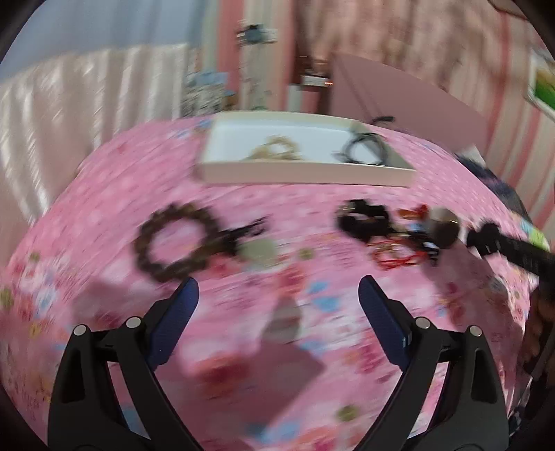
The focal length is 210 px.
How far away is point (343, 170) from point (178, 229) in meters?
0.217

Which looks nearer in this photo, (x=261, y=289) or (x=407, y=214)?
(x=261, y=289)

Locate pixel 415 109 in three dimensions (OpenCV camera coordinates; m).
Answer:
(0.999, -0.813, 1.152)

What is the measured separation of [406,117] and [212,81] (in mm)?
1284

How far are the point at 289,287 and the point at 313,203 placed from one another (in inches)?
4.66

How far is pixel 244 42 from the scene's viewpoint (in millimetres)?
896

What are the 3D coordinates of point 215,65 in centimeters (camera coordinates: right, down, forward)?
(-36.3, -91.6, 97.1)

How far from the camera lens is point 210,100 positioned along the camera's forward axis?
30.25 inches

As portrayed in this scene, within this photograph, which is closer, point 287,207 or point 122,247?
point 122,247

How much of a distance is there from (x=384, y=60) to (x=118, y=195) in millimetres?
1609

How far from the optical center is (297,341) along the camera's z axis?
5.27 inches

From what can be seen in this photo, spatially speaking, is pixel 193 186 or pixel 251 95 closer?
pixel 193 186

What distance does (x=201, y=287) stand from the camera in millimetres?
160

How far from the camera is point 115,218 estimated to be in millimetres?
200

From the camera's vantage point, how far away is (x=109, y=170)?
266mm

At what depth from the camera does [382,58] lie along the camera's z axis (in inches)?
39.10

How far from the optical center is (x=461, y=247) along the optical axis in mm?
214
